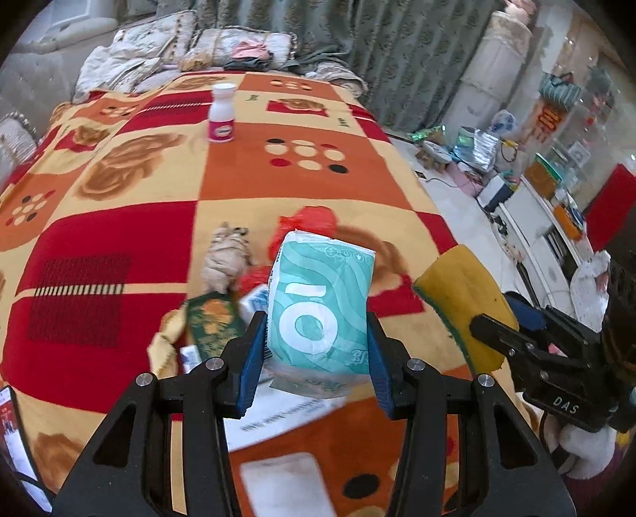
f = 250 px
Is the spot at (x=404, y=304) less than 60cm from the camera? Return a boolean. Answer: true
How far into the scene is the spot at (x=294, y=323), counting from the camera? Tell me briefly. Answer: Relative to the camera, the spot at (x=294, y=323) sits at a depth of 10.2cm.
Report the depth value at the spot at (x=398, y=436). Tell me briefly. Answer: The z-distance from the camera to the spot at (x=398, y=436) is 17.8cm.
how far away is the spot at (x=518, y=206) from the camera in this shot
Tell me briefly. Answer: Looking through the camera, the spot at (x=518, y=206) is about 128.3cm away.
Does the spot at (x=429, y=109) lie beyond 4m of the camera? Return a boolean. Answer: false
